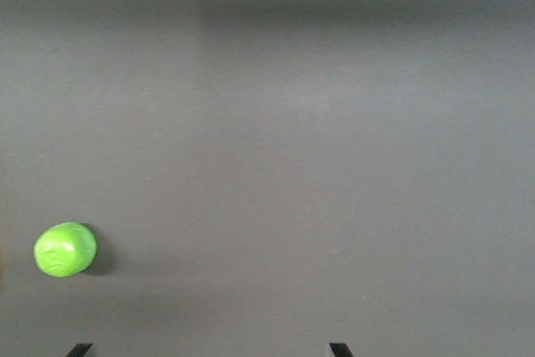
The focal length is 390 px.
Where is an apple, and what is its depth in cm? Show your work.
Location: (65, 249)
Edge pixels: (35, 260), (95, 238)
Size in pixels = √((95 - 35)² + (260 - 238)²) = 64 px
Actual size ≈ 8.5 cm
Depth = focal length × actual size / size in pixels = 390 × 8.5 / 64 = 51.8 cm
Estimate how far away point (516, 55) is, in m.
0.515
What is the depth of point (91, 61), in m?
0.539
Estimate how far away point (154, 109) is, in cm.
54.8
